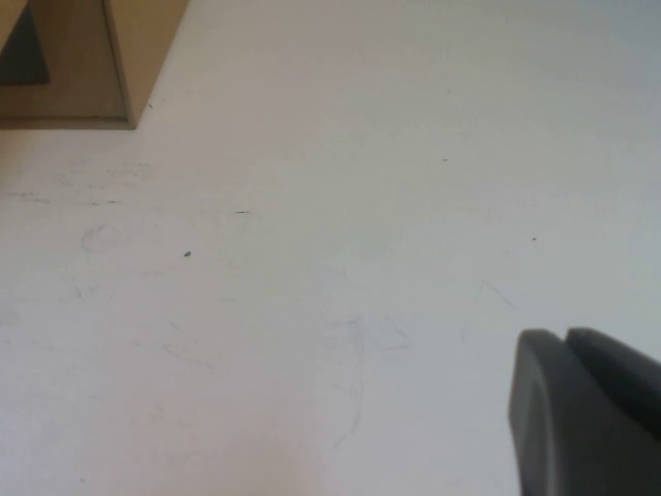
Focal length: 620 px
Question: camera to the surface at column 384, row 43 distance pls
Measure in millimeters.
Answer: 565

Question: What distance is the surface at column 229, row 143 from the camera at? Measure in millimeters.
Answer: 433

Question: quick q: the surface at column 22, row 408 under 170 mm from the cam? (yes/no)
Answer: no

Question: What's the z-distance of the surface at column 489, row 161 from the camera? Measure in millimeters.
Answer: 417

